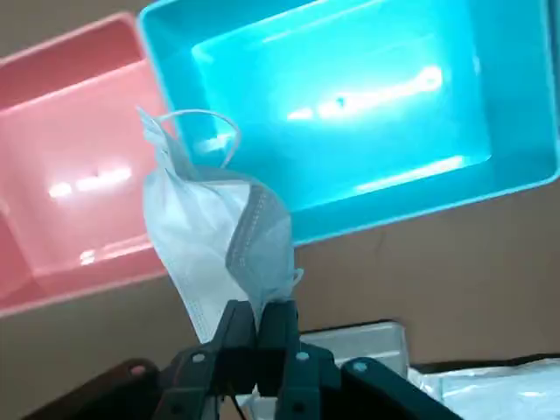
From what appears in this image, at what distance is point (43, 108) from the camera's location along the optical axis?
42.2 cm

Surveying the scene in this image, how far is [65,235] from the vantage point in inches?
18.25

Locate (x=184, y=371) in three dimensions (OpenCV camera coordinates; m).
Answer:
(-0.027, 0.044, 0.094)

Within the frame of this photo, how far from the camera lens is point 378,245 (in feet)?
1.386

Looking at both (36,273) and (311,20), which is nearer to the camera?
(311,20)

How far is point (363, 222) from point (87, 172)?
355mm

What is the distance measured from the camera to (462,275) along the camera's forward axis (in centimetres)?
42.0

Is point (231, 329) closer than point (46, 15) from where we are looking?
Yes

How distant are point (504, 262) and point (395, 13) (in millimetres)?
318

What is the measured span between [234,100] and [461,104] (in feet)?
0.845

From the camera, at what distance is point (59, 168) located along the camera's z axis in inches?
17.33

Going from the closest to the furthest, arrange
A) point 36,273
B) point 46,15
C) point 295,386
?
point 295,386 → point 46,15 → point 36,273

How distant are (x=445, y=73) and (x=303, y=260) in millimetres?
272

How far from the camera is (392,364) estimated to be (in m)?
0.458

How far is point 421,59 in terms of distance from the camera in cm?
36.7

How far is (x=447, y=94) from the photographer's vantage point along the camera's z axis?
373 millimetres

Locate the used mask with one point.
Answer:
(218,236)

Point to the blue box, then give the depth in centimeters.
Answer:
[393,131], 38.8 centimeters

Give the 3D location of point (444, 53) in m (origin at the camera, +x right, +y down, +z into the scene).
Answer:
(0.176, -0.173, 0.364)
